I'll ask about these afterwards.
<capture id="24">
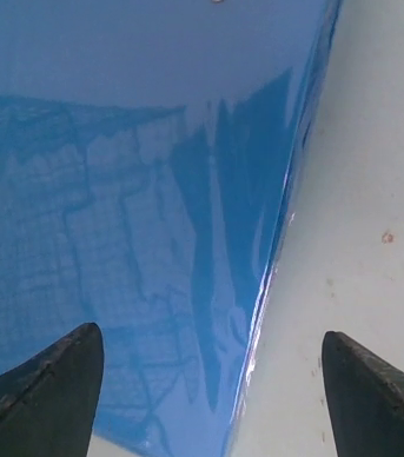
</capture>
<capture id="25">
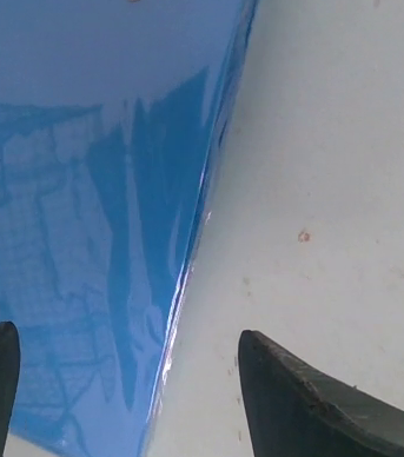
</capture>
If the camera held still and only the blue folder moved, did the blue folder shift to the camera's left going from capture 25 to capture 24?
No
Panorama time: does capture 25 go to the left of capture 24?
No
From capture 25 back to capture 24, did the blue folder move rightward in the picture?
Yes
